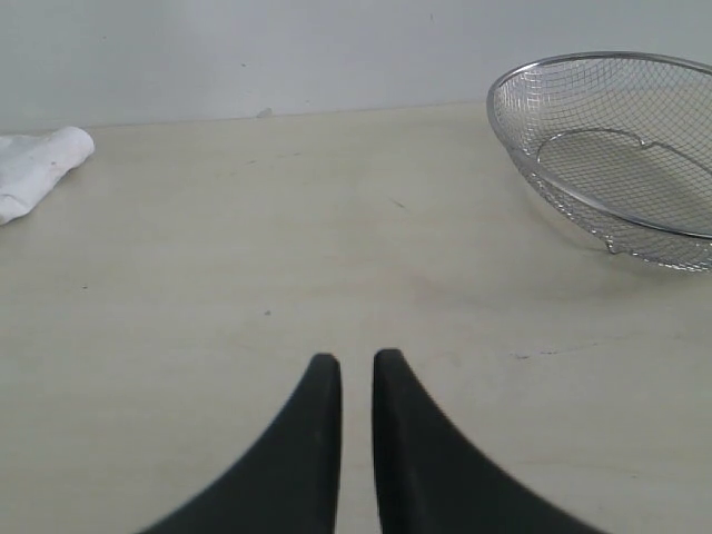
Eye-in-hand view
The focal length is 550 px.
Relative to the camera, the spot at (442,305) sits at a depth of 0.386 meters.
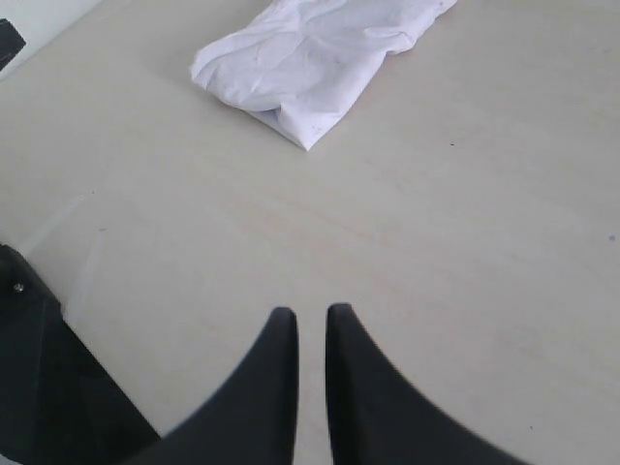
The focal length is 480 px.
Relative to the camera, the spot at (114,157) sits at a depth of 0.628 meters.
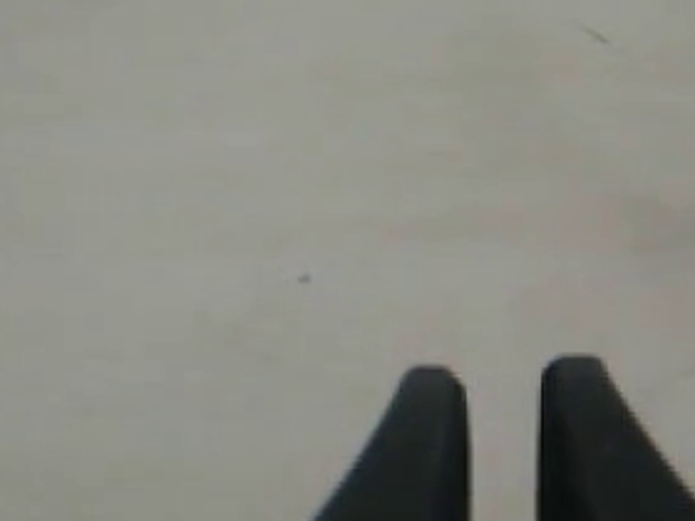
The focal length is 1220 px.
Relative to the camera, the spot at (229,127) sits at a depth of 0.481 meters.
